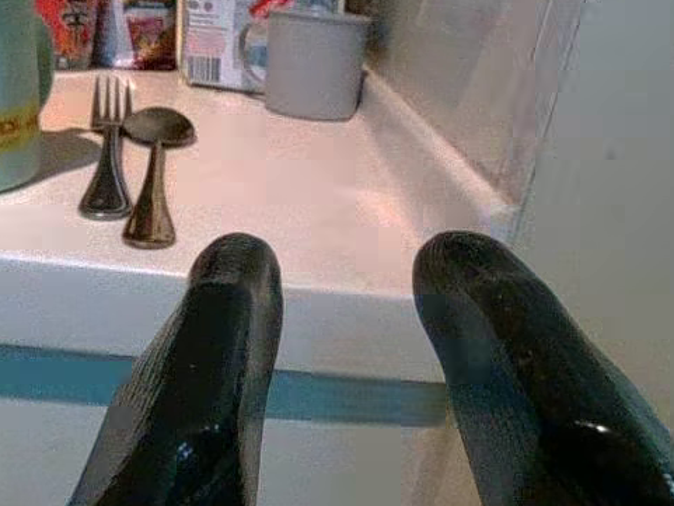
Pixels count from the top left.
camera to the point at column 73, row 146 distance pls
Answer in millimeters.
297 millimetres

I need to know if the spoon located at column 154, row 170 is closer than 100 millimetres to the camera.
Nope

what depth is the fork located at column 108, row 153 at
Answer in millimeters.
278 millimetres

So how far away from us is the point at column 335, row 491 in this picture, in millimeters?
259 millimetres

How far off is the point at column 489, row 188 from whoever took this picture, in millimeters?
207 millimetres

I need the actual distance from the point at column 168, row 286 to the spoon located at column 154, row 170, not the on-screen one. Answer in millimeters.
94 millimetres

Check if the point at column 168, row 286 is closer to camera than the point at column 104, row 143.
Yep

